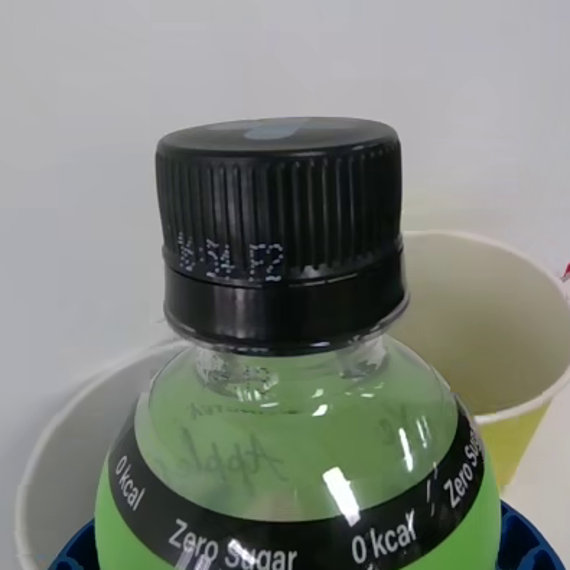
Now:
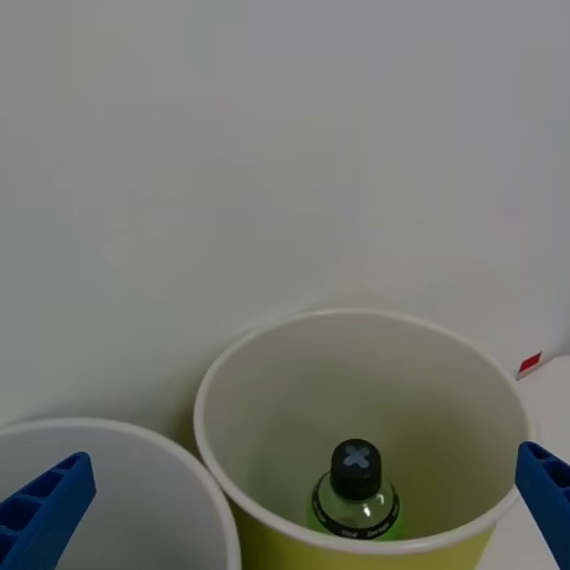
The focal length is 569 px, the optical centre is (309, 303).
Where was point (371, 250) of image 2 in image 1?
[434, 176]
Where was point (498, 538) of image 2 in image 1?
[548, 418]
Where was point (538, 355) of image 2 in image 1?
out of view
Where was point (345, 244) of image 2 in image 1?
[411, 173]
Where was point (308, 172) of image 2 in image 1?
[380, 114]
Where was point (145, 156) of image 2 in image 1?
[249, 119]
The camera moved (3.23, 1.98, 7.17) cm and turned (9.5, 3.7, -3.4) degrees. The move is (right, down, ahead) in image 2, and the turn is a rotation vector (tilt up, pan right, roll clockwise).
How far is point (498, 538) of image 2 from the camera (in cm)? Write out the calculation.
In image 1: (548, 418)
Lens distortion: small
Without the rotation = (548, 418) rotated by (-9.5, -3.7, 3.4) degrees = (506, 530)
Disparity in x = 506 − 498 = 8 px, too small to triangulate
Depth by eye ≈ 53.2 cm
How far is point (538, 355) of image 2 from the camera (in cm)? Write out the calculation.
In image 1: out of view, so can't triangulate
Depth by eye ≈ 73.9 cm
